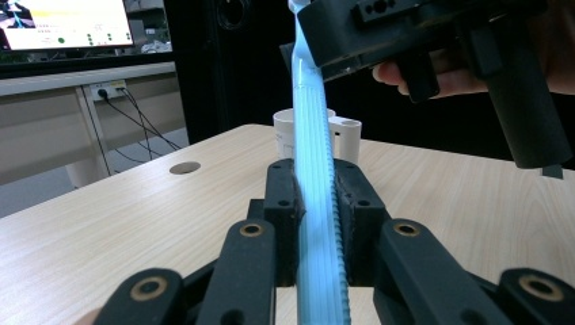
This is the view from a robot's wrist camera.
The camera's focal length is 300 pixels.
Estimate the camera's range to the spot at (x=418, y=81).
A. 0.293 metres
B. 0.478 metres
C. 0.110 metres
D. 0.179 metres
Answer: D
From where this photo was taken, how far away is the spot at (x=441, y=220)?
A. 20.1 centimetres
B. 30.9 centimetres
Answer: B
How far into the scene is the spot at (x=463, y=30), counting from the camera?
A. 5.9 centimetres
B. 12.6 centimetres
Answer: B
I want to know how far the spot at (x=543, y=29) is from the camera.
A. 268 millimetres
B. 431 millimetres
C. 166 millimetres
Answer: C
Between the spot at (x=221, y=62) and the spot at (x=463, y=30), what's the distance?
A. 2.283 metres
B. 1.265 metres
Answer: B
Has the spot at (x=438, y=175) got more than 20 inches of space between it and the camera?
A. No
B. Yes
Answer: A
